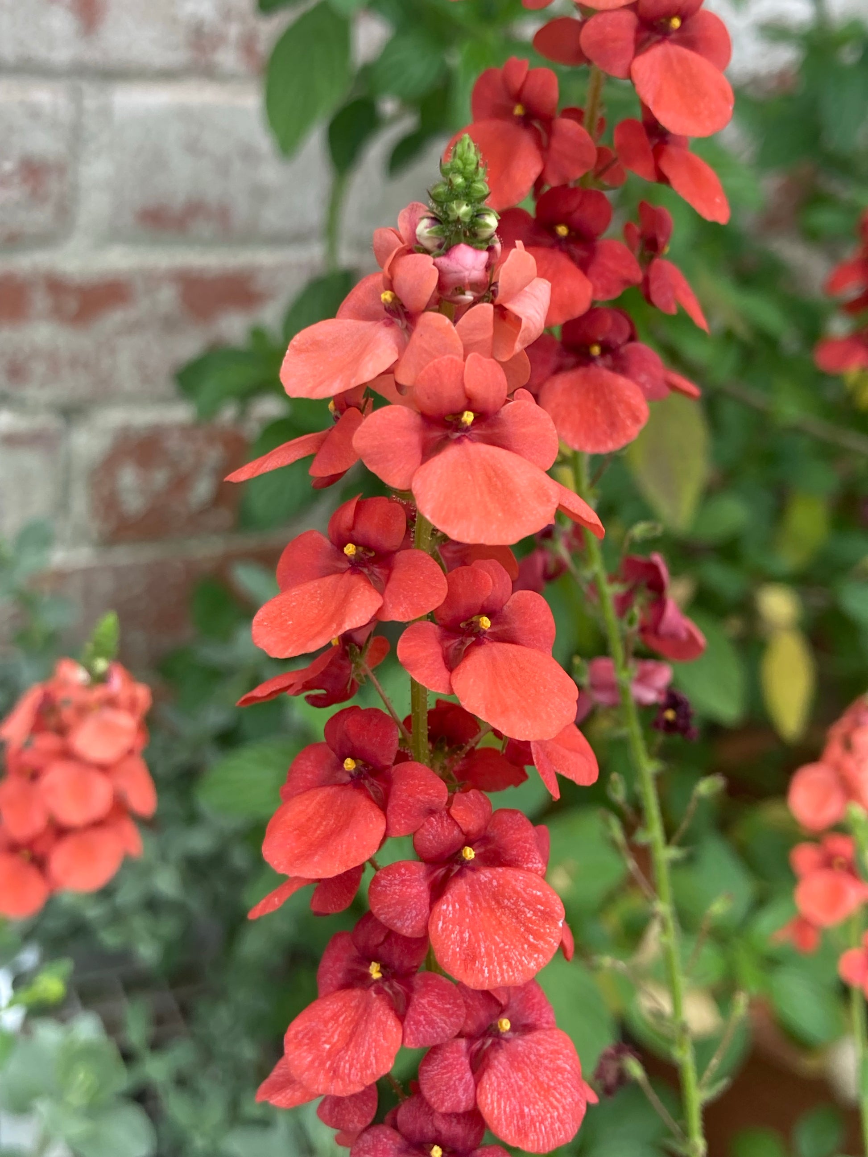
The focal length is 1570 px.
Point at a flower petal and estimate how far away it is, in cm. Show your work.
Position in the image: (495, 927)
Endpoints: (431, 945), (563, 907)
Apparent size = sqrt((563 - 431)^2 + (945 - 907)^2) = 137 px
Physical size ≈ 2.1 cm
Distance = focal length * physical size / apparent size = 1570 * 2.1 / 137 = 24.1 cm
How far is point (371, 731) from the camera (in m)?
0.257
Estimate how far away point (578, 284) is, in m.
0.298
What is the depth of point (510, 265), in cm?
24.8
